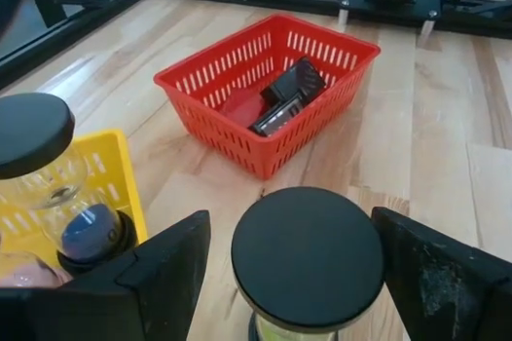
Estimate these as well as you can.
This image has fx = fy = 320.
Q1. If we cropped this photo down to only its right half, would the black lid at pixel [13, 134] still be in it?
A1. no

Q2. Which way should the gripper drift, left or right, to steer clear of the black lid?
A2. right

